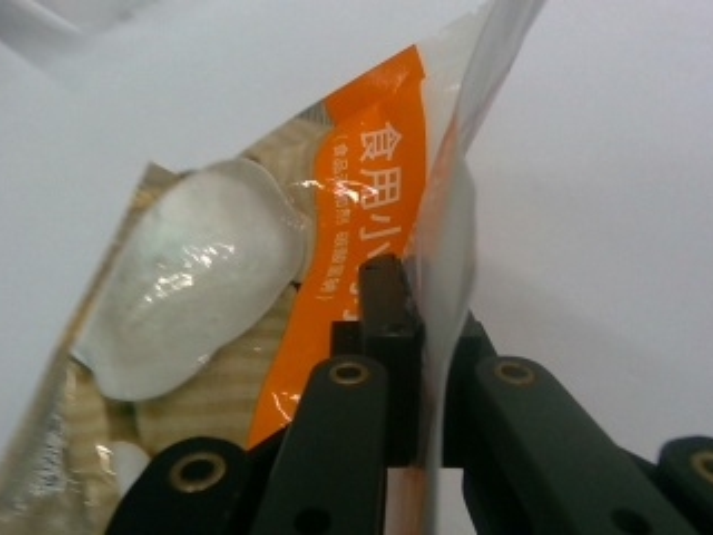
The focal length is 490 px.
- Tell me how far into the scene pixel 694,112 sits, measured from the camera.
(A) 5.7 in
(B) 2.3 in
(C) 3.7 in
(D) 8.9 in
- (D) 8.9 in
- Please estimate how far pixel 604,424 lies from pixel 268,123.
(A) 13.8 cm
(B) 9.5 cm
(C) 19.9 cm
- (C) 19.9 cm
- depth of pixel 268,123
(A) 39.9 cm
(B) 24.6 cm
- (B) 24.6 cm
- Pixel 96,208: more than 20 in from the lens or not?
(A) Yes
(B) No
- (B) No
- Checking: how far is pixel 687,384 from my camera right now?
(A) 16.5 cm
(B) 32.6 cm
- (A) 16.5 cm
